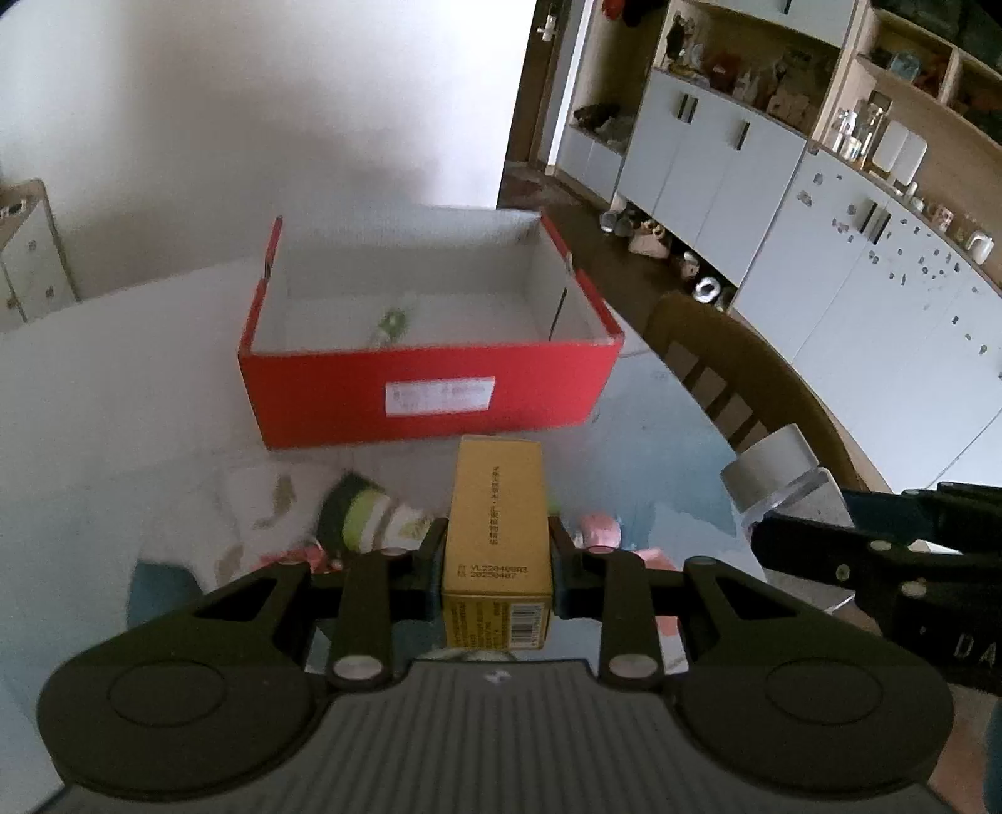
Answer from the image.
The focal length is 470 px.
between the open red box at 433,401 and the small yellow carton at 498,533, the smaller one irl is the small yellow carton.
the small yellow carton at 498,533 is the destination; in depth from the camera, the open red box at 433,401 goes closer
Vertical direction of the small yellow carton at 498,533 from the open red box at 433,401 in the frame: down
